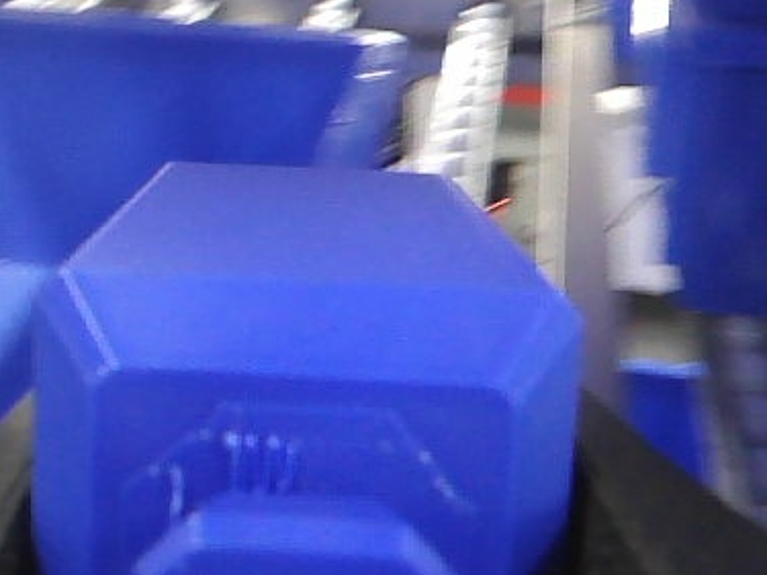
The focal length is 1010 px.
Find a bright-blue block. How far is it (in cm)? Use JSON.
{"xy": [281, 338], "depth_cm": 8.6}
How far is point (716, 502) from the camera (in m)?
0.090
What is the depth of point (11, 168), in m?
0.597
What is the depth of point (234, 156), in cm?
55.5
